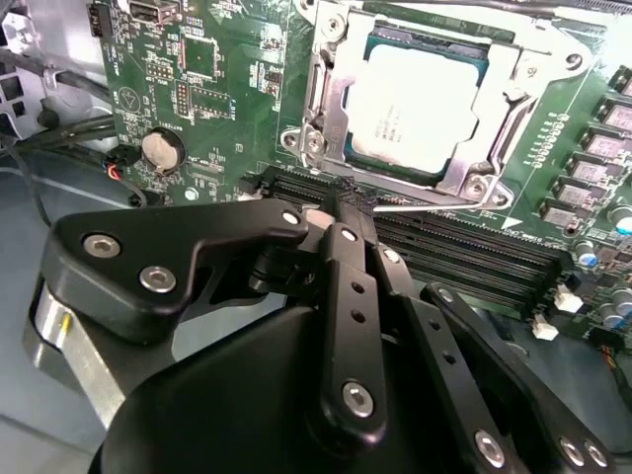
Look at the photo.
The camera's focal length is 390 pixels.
(1) Between the spot at [30, 136] and the spot at [172, 310], what's the distance? I need it in cm.
Solution: 22.4
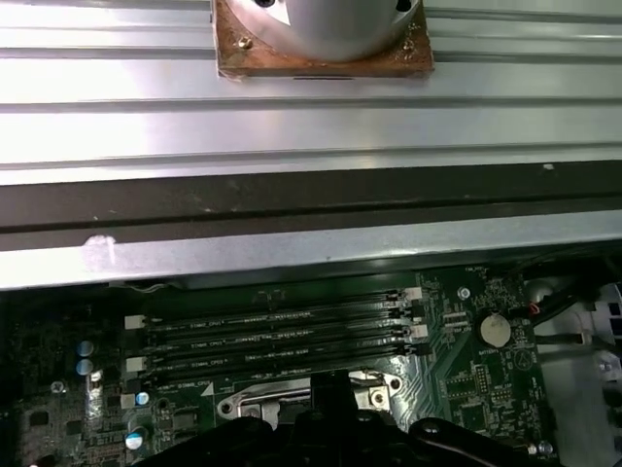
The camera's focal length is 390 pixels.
(2) Between the spot at [284, 377] and the spot at [415, 235], what's the distance? I need it in cm.
Solution: 15.5
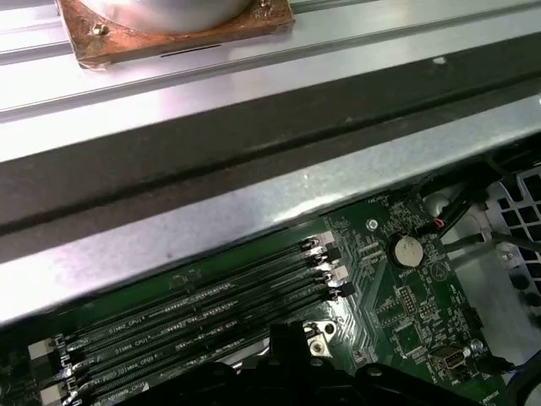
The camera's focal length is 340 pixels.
(3) Between the spot at [447, 227] and the spot at [470, 295], what's the distance? I need it in cm.
Solution: 5.1
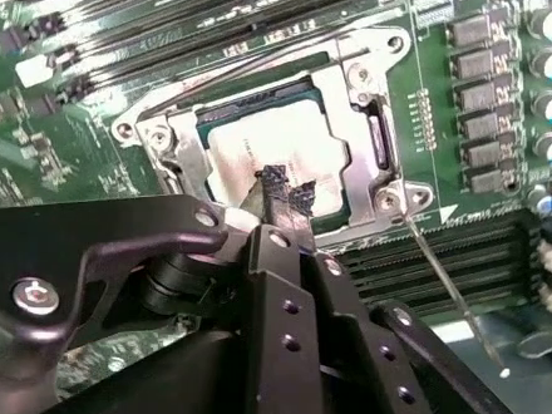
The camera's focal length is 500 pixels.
(4) Between the spot at [418, 98] and the spot at [206, 399], what's the distance? I need it in cm.
Solution: 13.2
